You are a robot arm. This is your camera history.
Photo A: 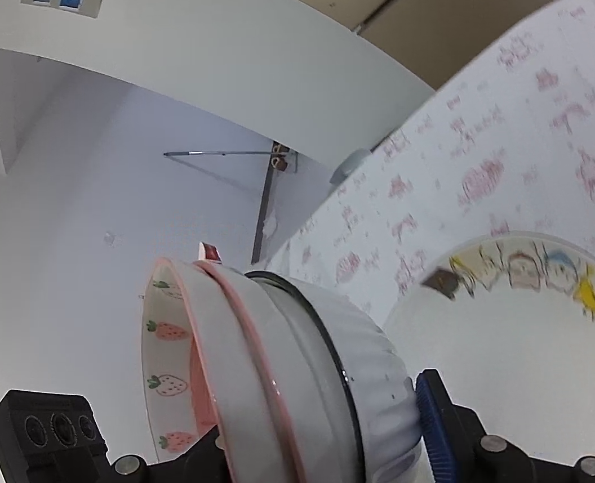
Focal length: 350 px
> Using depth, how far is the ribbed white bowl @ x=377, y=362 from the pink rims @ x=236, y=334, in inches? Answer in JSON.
{"result_in": 1.7}
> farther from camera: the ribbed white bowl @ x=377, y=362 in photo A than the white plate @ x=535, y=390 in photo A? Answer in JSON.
{"result": false}
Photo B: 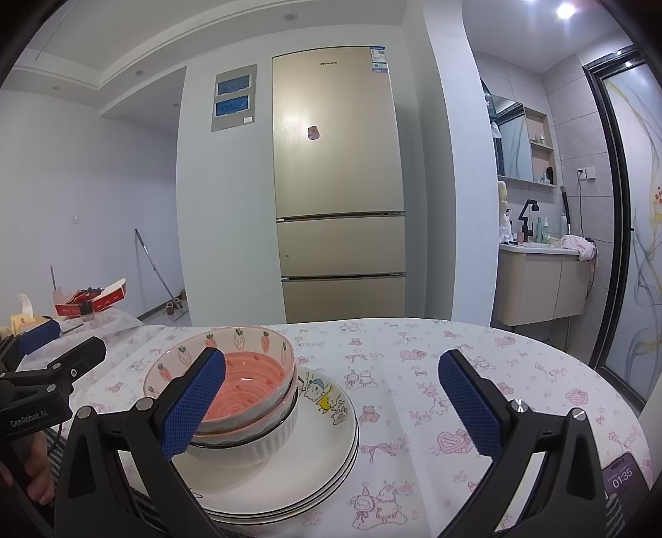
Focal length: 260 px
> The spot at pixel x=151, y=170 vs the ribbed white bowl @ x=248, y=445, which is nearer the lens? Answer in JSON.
{"result": "ribbed white bowl @ x=248, y=445"}
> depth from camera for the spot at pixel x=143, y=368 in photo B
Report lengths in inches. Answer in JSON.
{"result_in": 13.6}
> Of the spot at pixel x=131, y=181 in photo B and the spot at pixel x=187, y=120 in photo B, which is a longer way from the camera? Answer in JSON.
{"result": "spot at pixel x=131, y=181 in photo B"}
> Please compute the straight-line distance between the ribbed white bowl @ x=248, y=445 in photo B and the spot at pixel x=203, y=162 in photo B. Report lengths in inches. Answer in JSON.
{"result_in": 72.5}
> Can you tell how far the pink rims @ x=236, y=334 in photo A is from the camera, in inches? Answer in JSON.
{"result_in": 3.1}
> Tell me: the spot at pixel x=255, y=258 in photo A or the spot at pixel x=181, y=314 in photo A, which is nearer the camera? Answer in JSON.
{"result": "spot at pixel x=181, y=314 in photo A"}
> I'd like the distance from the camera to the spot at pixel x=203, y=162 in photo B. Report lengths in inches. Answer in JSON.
{"result_in": 59.0}
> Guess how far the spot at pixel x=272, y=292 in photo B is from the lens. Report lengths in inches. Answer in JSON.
{"result_in": 66.0}
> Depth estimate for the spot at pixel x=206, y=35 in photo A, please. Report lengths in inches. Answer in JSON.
{"result_in": 51.4}
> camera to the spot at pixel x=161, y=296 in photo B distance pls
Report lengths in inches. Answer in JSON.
{"result_in": 112.2}
